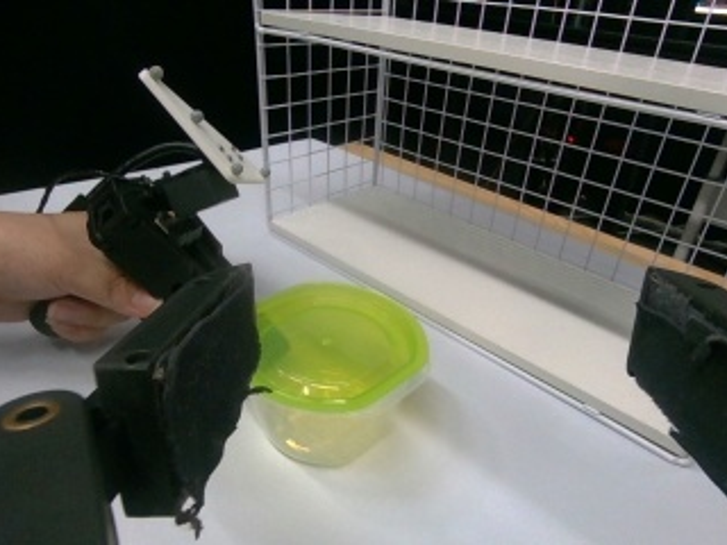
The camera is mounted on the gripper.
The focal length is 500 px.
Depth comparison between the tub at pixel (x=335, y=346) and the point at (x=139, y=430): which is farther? the tub at pixel (x=335, y=346)
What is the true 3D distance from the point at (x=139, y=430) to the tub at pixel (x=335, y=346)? I get 20.5 cm.
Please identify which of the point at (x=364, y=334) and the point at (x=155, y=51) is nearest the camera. the point at (x=364, y=334)
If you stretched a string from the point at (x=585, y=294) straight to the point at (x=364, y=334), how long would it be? About 22.7 cm, straight-line.
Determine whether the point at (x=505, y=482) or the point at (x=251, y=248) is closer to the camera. The point at (x=505, y=482) is nearer the lens.
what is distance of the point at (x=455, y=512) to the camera I'd estimate 24.8 cm.
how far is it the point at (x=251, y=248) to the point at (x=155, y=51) That's roughly 41.2 cm.
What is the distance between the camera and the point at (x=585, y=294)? Its depth is about 40.6 cm.
